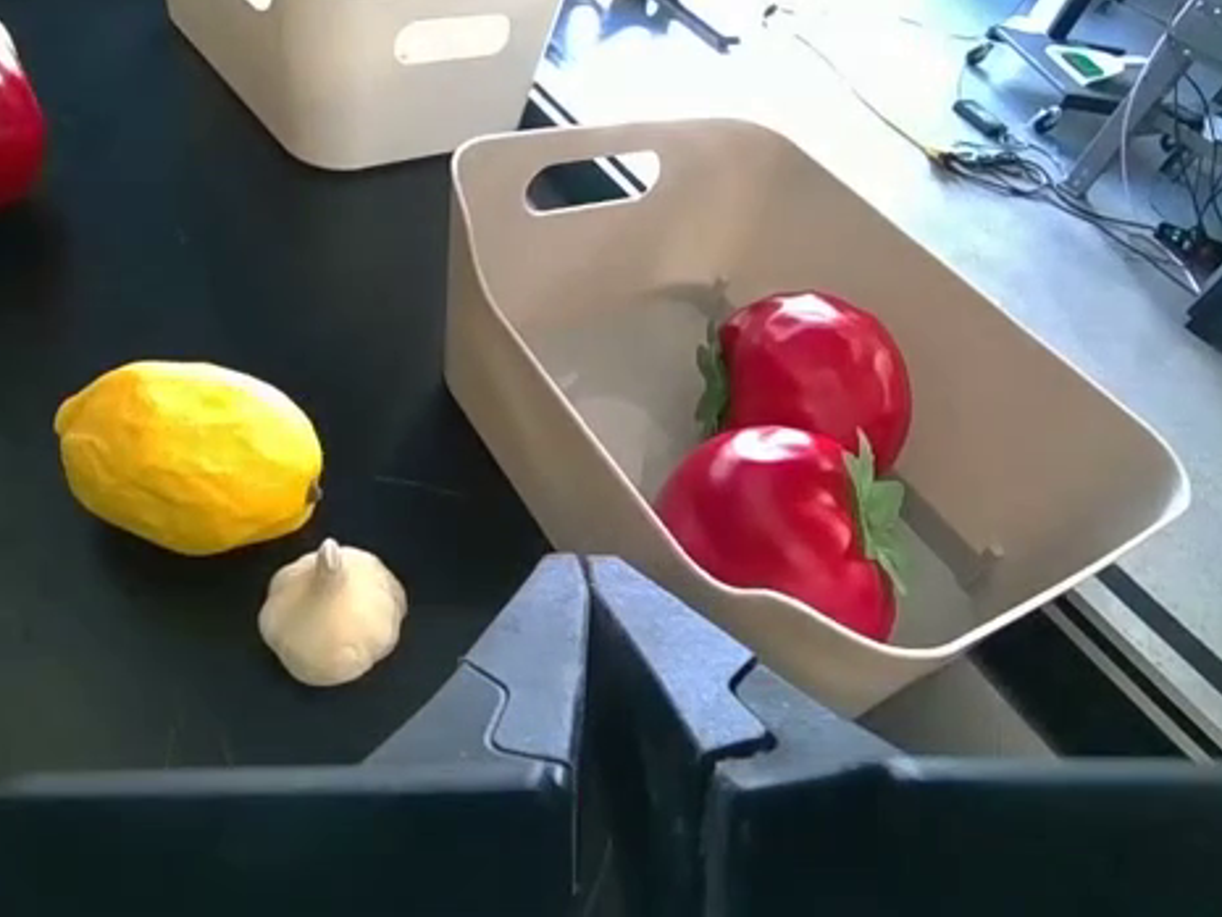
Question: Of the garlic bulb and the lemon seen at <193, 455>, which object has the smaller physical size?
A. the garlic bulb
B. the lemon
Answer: A.

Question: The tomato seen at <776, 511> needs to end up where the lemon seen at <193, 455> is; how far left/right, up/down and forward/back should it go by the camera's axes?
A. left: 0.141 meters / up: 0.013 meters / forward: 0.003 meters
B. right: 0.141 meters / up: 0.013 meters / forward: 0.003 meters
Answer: A.

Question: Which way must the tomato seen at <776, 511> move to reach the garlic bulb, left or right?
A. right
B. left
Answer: B.

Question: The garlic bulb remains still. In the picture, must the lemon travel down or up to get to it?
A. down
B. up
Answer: A.

